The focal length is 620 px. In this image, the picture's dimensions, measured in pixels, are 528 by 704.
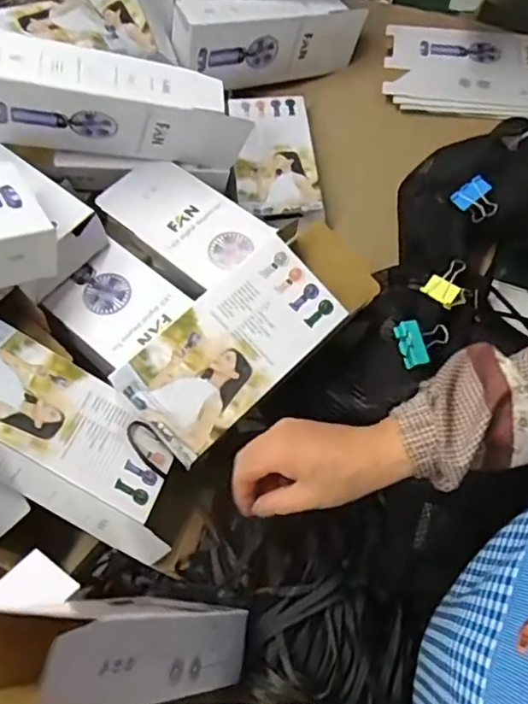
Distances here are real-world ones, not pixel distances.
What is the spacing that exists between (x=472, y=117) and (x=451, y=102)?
35 millimetres

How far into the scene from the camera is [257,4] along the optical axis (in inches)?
29.84

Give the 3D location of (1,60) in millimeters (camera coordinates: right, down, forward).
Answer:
(-227, -252, 531)

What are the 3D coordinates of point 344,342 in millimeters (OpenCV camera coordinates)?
(84, -10, 644)

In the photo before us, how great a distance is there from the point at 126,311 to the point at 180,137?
191mm

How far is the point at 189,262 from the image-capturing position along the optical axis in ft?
2.004

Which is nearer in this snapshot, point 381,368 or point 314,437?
point 314,437

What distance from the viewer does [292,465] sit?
1.439ft

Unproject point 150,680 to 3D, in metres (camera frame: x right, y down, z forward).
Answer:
(-0.070, 0.203, 0.381)

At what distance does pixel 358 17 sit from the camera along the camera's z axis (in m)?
0.811

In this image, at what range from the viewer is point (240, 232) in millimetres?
629

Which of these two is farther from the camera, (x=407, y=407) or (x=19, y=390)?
(x=19, y=390)

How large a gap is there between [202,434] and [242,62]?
519 mm

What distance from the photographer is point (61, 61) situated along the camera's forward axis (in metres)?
0.554

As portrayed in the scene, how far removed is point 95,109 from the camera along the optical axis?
0.581m

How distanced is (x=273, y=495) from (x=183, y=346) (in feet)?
0.462

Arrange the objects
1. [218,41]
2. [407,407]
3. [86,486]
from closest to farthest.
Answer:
[407,407] → [86,486] → [218,41]

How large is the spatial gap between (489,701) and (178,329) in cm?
33.3

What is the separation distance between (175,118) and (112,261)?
15.3cm

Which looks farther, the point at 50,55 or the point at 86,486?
the point at 50,55

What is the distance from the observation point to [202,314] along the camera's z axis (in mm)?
513

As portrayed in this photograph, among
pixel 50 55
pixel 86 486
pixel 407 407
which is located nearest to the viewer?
pixel 407 407

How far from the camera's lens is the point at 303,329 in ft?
1.728
